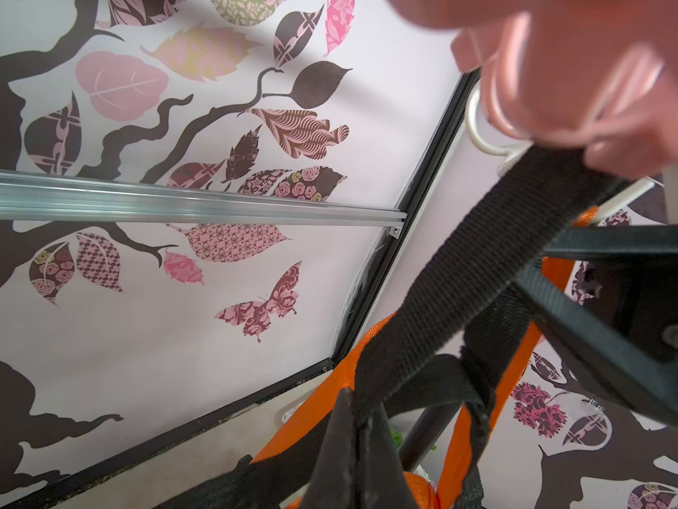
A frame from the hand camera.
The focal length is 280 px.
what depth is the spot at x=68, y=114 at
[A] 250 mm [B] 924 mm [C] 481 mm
[A]
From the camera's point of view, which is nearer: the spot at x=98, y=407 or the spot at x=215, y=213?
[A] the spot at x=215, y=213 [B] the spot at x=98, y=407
[A]
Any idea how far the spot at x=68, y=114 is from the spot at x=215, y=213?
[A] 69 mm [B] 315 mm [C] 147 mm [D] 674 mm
[C]
